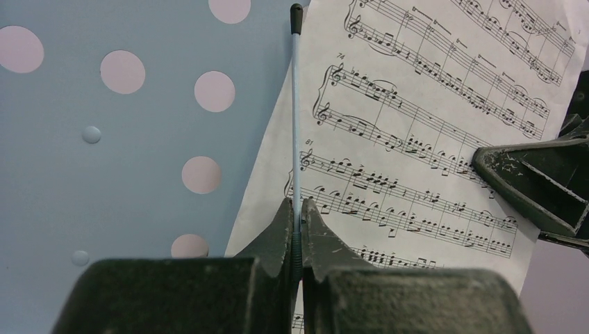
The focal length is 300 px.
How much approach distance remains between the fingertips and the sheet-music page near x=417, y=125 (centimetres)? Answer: 5.1cm
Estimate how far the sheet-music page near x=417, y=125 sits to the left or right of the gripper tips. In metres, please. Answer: 0.069m right
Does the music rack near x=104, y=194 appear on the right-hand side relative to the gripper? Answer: no
